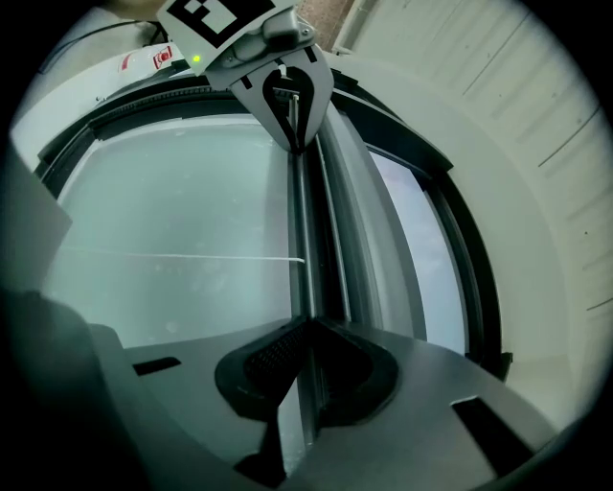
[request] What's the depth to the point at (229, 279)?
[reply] 16.2 cm
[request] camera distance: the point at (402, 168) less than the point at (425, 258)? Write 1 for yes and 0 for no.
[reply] 0
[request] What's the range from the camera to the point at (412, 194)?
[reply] 44.3 cm
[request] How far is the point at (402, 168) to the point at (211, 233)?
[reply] 68.3 cm
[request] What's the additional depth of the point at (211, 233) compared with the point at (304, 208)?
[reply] 3.7 cm
